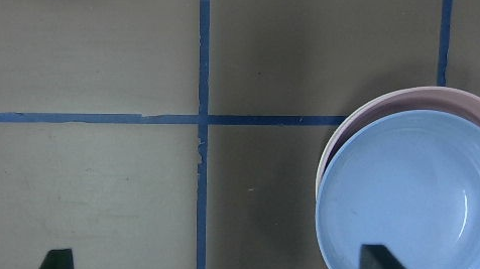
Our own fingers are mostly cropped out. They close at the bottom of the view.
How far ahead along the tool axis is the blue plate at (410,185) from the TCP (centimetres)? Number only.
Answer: 31.9
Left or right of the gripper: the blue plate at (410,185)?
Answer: right
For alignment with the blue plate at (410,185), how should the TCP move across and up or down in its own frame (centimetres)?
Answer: right 22.7; down 7.9
